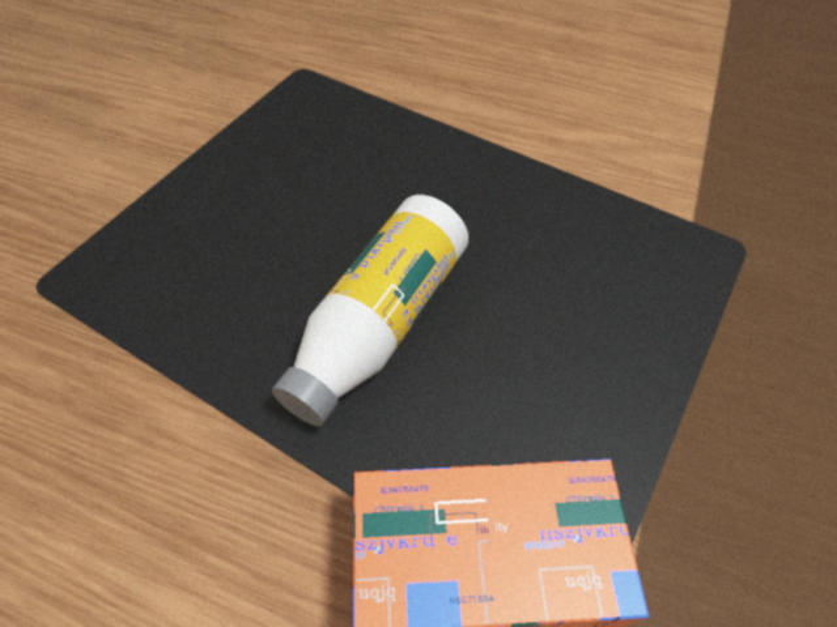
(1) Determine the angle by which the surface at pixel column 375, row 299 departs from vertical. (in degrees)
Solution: About 70 degrees
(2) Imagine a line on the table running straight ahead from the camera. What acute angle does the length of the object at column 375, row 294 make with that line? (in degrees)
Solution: About 30 degrees
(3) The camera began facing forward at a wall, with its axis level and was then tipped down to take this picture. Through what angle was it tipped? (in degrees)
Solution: About 56 degrees
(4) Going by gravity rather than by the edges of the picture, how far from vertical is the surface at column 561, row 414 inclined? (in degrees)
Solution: About 90 degrees
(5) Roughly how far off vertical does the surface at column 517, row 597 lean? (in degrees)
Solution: About 90 degrees
